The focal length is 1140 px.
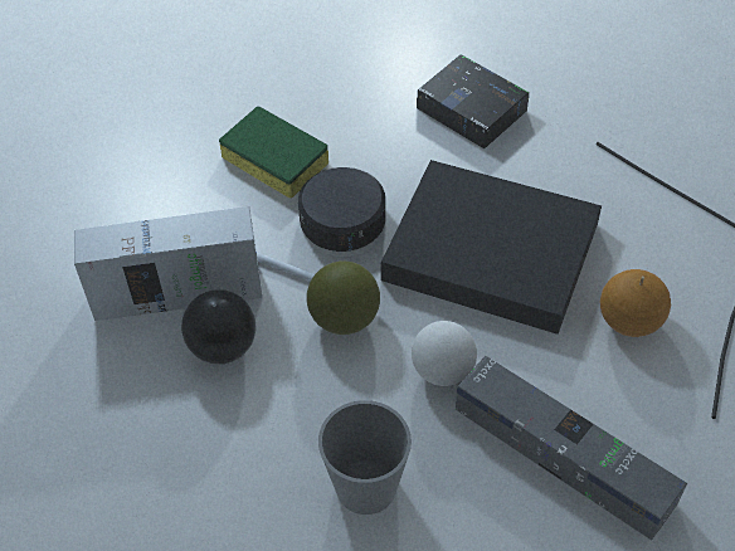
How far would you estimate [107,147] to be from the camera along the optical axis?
3.921ft

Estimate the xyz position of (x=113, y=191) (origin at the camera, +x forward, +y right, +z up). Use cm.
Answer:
(115.8, -26.0, 8.6)

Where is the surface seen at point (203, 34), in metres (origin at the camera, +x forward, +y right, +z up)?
(1.299, -0.188, 0.276)

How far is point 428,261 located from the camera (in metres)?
1.061

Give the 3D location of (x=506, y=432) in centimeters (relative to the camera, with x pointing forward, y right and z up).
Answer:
(96.4, 11.6, -13.1)

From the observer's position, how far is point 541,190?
1.110 metres

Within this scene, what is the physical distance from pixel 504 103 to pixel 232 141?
0.922 ft

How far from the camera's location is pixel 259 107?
1188mm

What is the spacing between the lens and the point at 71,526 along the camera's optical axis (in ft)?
3.070

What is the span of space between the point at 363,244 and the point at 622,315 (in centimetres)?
25.2

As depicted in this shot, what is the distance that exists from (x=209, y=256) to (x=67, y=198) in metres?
0.228

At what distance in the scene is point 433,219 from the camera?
3.578ft

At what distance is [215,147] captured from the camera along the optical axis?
1.192m

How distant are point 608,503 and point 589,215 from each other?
11.36 inches

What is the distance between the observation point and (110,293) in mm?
1031

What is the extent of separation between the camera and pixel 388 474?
0.874 m

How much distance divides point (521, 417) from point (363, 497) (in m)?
0.151
